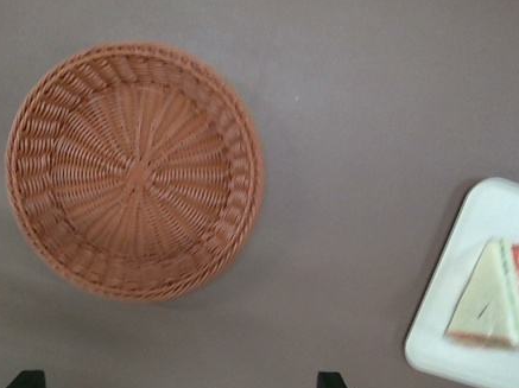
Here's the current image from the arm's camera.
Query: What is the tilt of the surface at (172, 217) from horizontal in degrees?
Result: 1°
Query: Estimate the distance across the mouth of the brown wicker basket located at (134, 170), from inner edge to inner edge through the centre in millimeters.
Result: 272 mm
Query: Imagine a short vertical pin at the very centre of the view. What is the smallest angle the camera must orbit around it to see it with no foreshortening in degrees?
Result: 82°
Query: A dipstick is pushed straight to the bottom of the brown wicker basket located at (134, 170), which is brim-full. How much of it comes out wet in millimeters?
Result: 43 mm
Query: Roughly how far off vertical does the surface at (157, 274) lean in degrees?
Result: 39°
